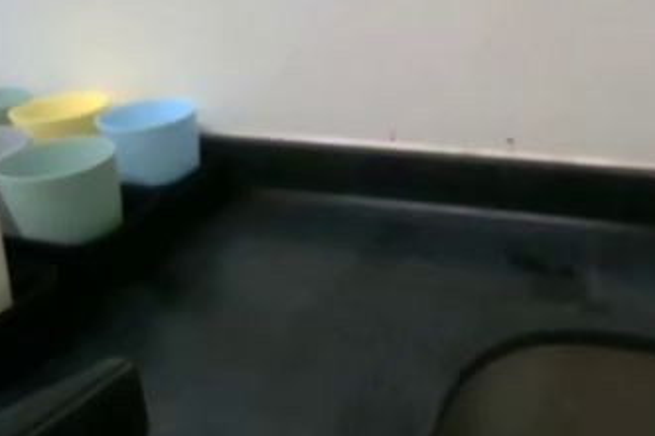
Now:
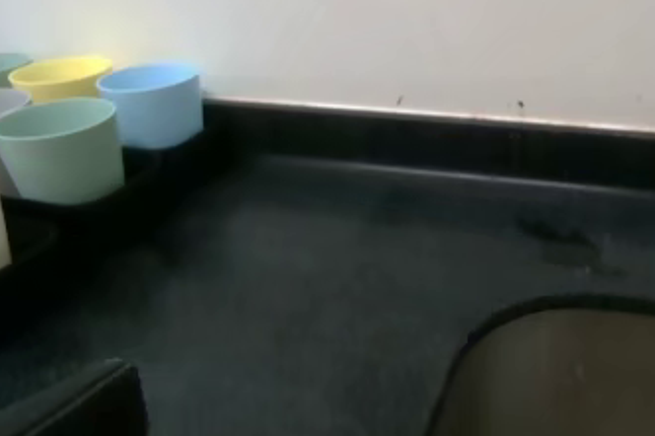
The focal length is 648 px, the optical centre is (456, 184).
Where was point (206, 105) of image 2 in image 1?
[203, 140]
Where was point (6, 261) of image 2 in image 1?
[8, 303]
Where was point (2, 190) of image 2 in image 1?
[4, 230]
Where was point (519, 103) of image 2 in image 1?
[509, 139]
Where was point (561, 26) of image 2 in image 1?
[548, 66]
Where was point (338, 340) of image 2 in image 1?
[333, 377]
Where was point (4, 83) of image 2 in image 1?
[5, 121]
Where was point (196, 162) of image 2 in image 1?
[192, 197]
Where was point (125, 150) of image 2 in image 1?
[123, 187]
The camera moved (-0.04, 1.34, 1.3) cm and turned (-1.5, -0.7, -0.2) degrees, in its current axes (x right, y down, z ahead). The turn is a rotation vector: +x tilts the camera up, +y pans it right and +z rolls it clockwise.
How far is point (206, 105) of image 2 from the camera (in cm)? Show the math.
Same point in image 1: (203, 140)
Lens distortion: small
Without the rotation = (203, 140) rotated by (1.5, 0.7, 0.2) degrees = (212, 122)
Disparity in y = 122 - 105 = 17 px
Pixels from centre = 122 - 184 = -62 px
Depth = (focal length · move down - pixels from centre · move ahead) / disparity = (648 · 1.34 - (-62) · 1.3) / 17 = (868.32 - (-80.6)) / 17 = 948.92 / 17 = 55.8 cm
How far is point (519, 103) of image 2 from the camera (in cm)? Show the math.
Same point in image 1: (509, 139)
Lens distortion: small
Without the rotation = (509, 139) rotated by (1.5, 0.7, 0.2) degrees = (517, 122)
Disparity in y = 122 - 103 = 19 px
Pixels from centre = 122 - 184 = -62 px
Depth = (focal length · move down - pixels from centre · move ahead) / disparity = (648 · 1.34 - (-62) · 1.3) / 19 = (868.32 - (-80.6)) / 19 = 948.92 / 19 = 49.9 cm
